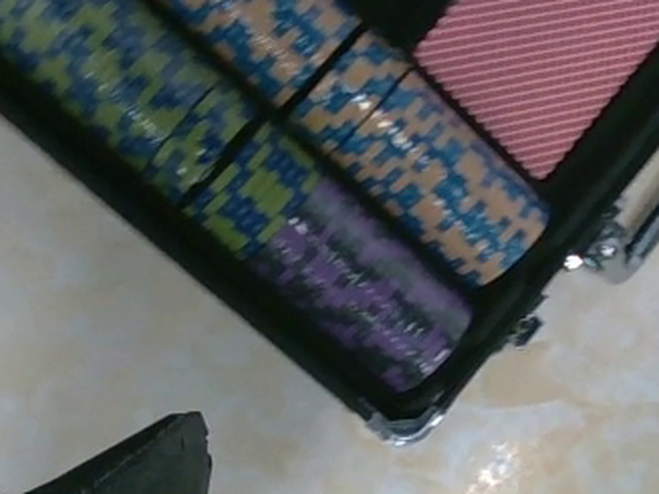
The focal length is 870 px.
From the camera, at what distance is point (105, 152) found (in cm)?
27.2

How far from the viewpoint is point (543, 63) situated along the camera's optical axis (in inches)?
12.14

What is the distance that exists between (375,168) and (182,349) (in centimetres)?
9.4

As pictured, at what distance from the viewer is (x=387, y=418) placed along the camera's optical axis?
0.28 m

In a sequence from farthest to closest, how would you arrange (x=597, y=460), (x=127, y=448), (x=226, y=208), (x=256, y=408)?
(x=597, y=460), (x=256, y=408), (x=226, y=208), (x=127, y=448)

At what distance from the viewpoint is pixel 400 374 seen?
0.918 feet

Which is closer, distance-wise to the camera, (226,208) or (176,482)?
(176,482)

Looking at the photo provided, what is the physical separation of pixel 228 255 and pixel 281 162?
3.4 centimetres

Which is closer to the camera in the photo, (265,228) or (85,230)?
(265,228)

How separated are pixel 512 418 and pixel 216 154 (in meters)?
0.15

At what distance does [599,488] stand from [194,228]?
0.19 m

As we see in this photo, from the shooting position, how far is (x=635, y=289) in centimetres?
33.9

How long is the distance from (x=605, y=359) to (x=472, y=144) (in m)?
0.11

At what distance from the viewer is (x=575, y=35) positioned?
31.0cm

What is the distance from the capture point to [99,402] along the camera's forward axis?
1.000 feet

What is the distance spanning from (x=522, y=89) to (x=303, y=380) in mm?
130

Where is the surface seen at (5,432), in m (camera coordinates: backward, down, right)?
(-0.300, 0.062, -0.107)

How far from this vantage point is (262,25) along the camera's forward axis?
0.885 ft

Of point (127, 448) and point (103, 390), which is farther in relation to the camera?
point (103, 390)

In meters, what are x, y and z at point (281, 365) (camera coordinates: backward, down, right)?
(-0.315, 0.043, -0.017)

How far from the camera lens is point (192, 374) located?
310 mm

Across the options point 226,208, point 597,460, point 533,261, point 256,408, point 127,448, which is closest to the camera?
point 127,448

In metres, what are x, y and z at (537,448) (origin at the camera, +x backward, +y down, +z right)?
(-0.331, 0.079, 0.082)
